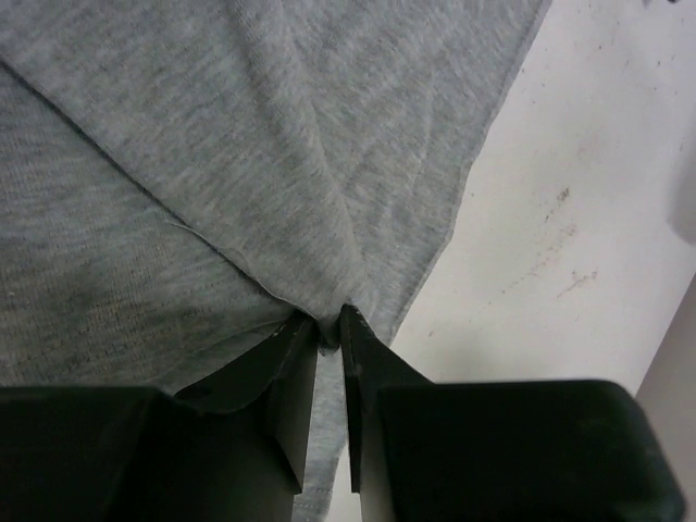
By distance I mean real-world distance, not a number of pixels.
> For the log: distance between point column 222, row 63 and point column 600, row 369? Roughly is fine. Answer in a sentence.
It's about 42 cm.
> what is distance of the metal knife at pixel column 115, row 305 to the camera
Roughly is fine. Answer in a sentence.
I can't spot any metal knife.
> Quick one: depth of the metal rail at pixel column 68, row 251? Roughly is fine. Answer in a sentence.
I don't see the metal rail anywhere in the frame.
